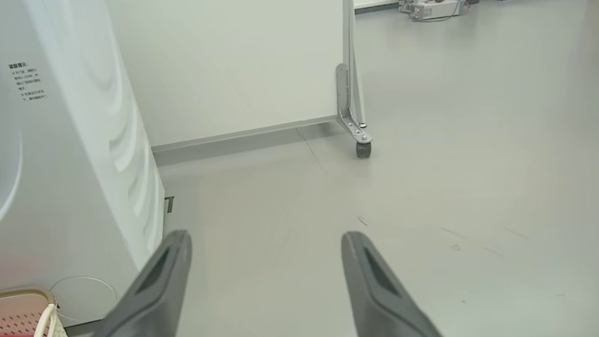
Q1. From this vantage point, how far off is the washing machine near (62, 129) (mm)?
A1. Around 468 mm

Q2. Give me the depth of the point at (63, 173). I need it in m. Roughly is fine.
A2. Around 0.49 m

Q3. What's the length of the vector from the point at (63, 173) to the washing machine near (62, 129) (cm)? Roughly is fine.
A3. Around 6 cm

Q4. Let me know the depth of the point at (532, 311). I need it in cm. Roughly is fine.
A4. Around 59 cm

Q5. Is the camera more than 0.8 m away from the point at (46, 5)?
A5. No

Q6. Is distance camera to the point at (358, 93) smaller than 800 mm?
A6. No

